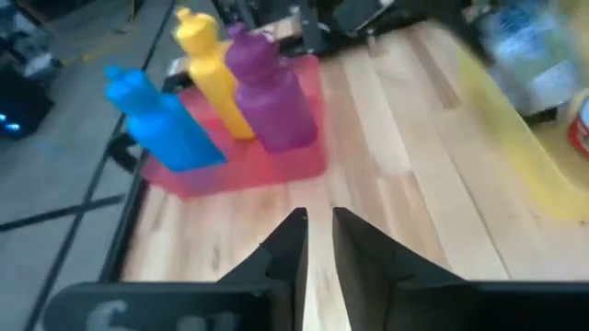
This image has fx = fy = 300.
i need the depth for the point at (162, 66)
a) 136 cm
b) 37 cm
c) 71 cm
d) 263 cm
d)
Check if the point at (493, 233) is closer to camera than the point at (40, 167).
a) Yes
b) No
a)
Checking: how far is the point at (297, 178) from my camera right now?
a) 26 cm
b) 59 cm
c) 18 cm
d) 40 cm
d)
Farther one, the point at (188, 155) or the point at (456, 15)?
a) the point at (188, 155)
b) the point at (456, 15)
a)
the depth at the point at (74, 31)?
a) 396 cm
b) 223 cm
c) 126 cm
d) 703 cm
a)
